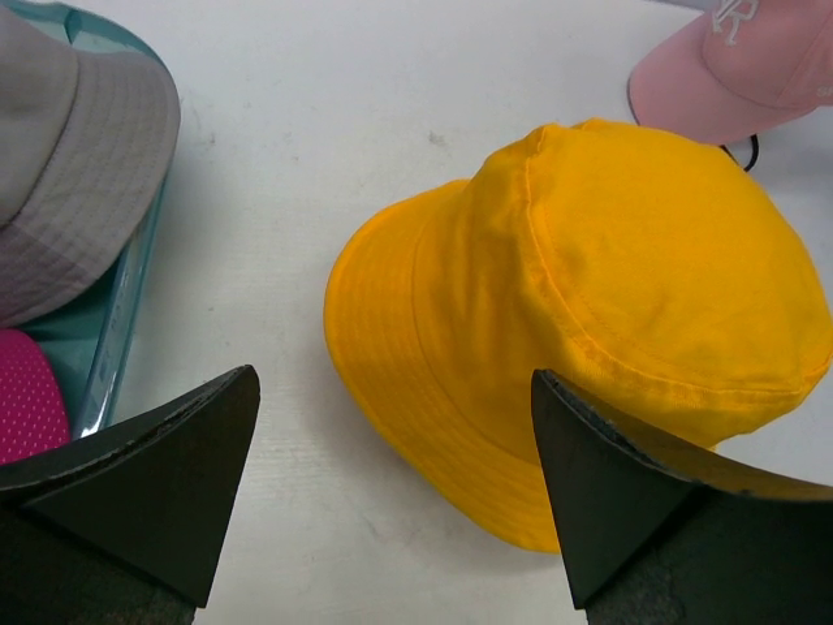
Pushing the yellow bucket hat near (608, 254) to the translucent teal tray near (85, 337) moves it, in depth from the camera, farther
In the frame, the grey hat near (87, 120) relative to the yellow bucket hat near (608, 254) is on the left.
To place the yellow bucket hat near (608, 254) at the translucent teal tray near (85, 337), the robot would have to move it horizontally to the left in the image.
